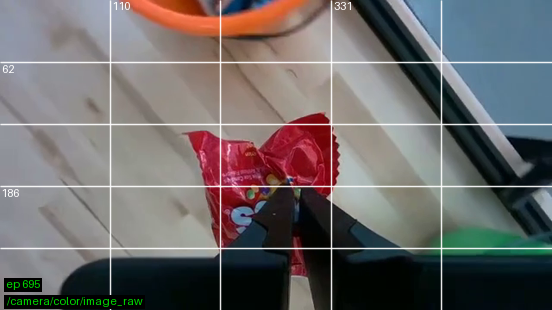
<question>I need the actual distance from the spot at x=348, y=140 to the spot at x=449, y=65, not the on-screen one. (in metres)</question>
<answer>Close to 0.127 m.</answer>
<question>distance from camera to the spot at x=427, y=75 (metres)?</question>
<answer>0.273 m from the camera.</answer>
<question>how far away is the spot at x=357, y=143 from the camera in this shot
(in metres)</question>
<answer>Its depth is about 0.299 m.</answer>
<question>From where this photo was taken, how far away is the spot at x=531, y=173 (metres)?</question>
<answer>Close to 0.275 m.</answer>
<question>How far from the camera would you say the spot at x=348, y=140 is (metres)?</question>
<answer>About 0.299 m.</answer>
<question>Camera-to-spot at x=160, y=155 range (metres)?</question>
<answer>The depth is 0.304 m.</answer>
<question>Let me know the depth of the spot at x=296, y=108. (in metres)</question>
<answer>The depth is 0.296 m.</answer>
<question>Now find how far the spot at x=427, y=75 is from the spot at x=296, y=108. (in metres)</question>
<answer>Somewhere around 0.132 m.</answer>
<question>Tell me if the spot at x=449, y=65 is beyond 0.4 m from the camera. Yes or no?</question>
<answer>No.</answer>
